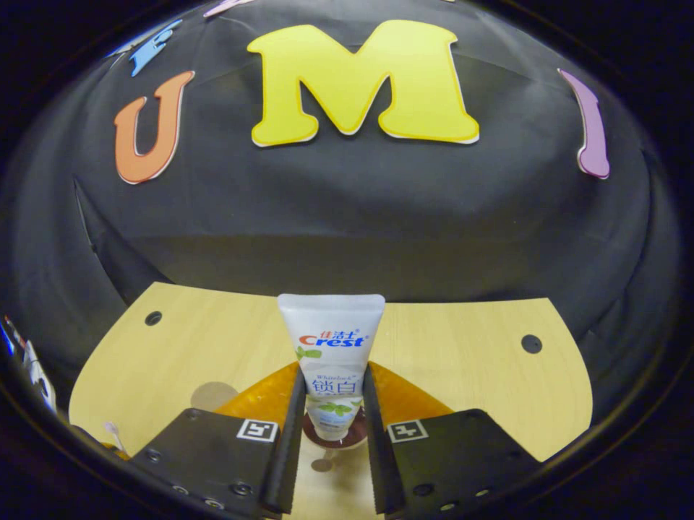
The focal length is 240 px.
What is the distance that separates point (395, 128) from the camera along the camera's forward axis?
0.295 metres

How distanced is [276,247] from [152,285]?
1.713ft

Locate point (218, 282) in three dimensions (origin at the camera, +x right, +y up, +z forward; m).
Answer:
(-0.311, -0.055, 0.518)

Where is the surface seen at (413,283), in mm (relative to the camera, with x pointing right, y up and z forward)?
(129, -48, 442)

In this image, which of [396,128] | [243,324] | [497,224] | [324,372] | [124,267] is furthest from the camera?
[124,267]

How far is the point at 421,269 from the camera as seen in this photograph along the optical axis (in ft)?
1.378

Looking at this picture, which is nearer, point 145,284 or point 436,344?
point 436,344

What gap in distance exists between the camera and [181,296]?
0.510 meters

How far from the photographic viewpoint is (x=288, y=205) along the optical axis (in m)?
0.385

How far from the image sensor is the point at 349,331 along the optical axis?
99 millimetres

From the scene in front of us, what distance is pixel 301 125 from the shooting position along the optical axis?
0.314 m

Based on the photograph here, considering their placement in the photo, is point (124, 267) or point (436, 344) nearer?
point (436, 344)

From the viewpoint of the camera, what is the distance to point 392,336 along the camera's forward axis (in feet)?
1.245

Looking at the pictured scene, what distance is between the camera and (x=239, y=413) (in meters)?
0.070

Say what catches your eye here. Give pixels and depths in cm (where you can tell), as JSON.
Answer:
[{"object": "toothbrush", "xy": [113, 432]}, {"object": "toothpaste", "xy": [332, 347], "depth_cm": 10.1}, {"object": "cup", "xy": [361, 437]}, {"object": "coaster", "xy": [213, 395], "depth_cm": 25.6}]

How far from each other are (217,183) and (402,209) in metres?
0.332

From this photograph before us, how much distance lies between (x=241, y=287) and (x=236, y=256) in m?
0.102

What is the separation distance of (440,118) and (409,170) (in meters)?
0.111
